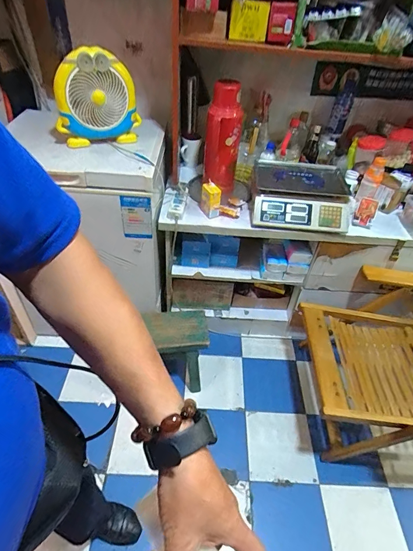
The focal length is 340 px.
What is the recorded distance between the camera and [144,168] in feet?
3.352

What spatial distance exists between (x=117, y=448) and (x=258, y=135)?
4.126 feet

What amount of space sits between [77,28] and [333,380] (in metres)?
1.597

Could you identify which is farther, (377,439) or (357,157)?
(357,157)

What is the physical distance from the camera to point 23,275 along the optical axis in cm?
32.5

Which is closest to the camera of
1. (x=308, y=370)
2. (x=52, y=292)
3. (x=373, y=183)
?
(x=52, y=292)

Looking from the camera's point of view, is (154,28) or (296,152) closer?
(154,28)

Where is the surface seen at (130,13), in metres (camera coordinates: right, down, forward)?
(-0.263, -0.914, 1.182)

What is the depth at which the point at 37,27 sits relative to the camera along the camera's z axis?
1.183 m

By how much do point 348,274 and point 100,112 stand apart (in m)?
1.031

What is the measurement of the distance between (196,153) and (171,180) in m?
0.200

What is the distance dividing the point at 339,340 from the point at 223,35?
3.752 feet

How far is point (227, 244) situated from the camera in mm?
1353

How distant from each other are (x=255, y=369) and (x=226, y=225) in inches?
25.78

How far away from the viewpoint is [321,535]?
107.3cm

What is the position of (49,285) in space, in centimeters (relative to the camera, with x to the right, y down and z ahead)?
(-14.3, 0.9, 30.9)

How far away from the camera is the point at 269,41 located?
1.074 meters

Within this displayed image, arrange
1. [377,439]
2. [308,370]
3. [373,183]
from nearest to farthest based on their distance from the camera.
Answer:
[377,439] → [373,183] → [308,370]

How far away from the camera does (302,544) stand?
1.044 m

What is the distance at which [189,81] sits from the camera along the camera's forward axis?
3.913 feet

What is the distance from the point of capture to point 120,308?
0.314m

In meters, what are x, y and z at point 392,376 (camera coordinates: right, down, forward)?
(0.773, 0.419, 1.411)
